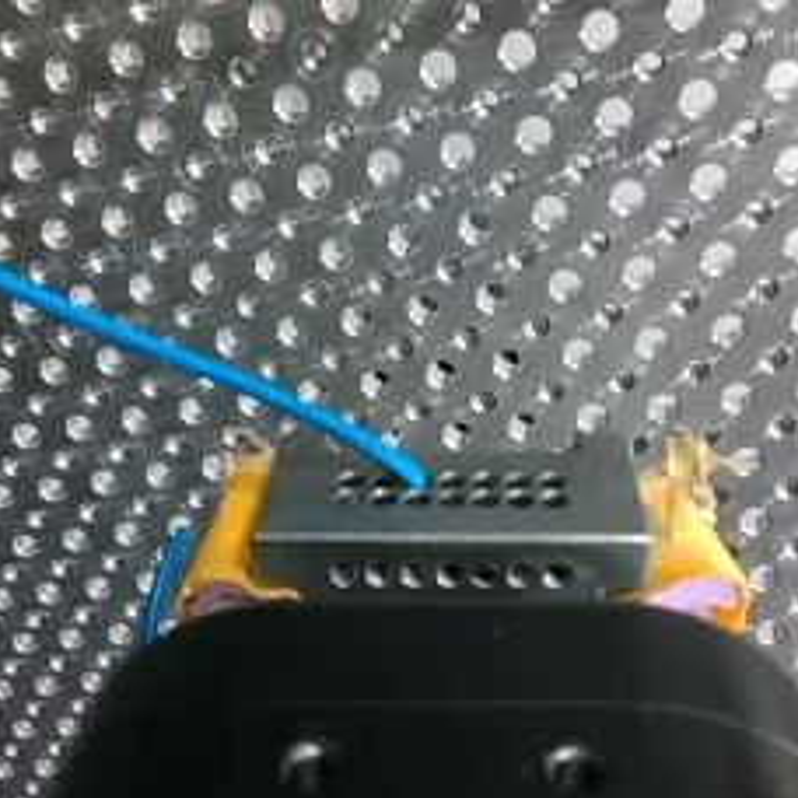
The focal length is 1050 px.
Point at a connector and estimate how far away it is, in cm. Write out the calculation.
Pixel: (439, 561)
Endpoints: (246, 519), (645, 519)
Size in pixels = 645 - 246 = 399 px
Physical size: about 4.5 cm
Depth = focal length * physical size / size in pixels = 1050 * 4.5 / 399 = 11.8 cm
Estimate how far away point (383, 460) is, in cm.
12.2
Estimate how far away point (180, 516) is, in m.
0.350
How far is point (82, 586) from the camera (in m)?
0.372
